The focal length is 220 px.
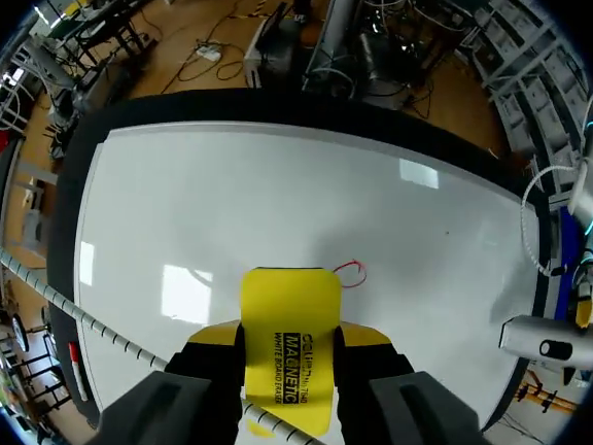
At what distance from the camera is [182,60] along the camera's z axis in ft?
3.761

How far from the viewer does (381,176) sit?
23.6 cm

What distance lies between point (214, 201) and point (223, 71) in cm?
141.1

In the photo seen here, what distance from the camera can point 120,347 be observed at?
0.601 feet

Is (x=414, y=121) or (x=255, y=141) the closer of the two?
(x=255, y=141)

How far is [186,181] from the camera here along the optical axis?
22.2 cm

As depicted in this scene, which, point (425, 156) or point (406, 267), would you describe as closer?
point (406, 267)

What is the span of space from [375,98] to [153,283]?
1.161m

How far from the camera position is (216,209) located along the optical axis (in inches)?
8.65

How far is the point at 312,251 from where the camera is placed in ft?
0.721

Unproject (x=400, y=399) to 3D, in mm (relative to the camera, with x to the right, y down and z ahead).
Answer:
(29, 48, 39)

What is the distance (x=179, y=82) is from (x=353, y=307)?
164.7 cm

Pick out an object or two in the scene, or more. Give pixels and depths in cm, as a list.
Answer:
- yellow eraser [286, 308]: 9.3 cm

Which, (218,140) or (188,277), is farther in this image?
(218,140)

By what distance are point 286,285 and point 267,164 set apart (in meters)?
0.165

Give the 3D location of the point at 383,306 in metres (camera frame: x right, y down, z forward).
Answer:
(0.098, 0.093, 0.216)

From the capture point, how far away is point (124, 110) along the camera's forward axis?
0.234m

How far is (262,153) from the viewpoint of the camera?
0.231 meters
